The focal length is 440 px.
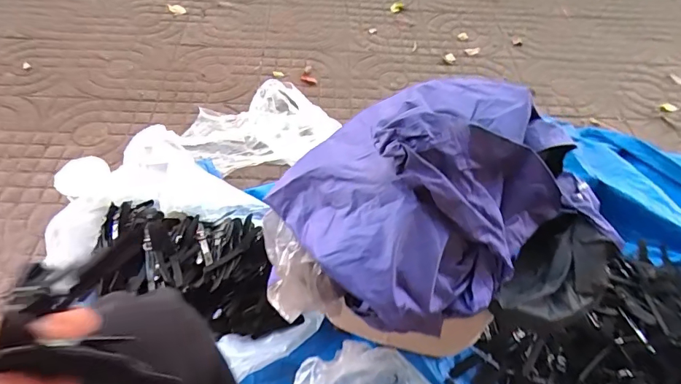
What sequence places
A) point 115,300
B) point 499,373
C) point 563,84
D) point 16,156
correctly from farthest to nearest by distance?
1. point 563,84
2. point 16,156
3. point 499,373
4. point 115,300

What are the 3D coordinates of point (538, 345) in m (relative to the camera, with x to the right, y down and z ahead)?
(0.337, 0.261, 0.749)

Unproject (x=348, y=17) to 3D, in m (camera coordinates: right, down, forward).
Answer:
(0.025, -0.577, 1.460)

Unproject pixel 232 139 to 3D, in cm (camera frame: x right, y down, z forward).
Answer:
(-25.8, -12.5, 105.3)

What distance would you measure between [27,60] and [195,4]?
0.50 meters

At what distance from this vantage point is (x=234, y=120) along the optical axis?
3.601 feet

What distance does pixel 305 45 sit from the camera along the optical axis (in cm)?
132.6

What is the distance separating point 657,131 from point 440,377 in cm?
98.0

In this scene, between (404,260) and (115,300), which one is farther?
(404,260)

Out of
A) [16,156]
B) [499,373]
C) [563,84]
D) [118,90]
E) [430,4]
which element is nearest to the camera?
[499,373]

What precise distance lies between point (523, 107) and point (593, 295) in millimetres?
254

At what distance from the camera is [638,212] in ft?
3.01

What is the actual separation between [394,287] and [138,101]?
94.7 centimetres

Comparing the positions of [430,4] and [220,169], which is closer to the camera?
[220,169]

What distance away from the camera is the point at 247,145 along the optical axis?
103.9 centimetres

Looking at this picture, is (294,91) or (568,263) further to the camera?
(294,91)

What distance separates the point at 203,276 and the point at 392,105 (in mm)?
396

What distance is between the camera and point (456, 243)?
1.619 ft

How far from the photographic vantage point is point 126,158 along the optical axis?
870 millimetres

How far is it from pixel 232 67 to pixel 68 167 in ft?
1.82

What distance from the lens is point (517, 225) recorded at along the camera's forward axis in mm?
547

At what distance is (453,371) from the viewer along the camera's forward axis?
2.477ft

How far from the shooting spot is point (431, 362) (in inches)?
29.23
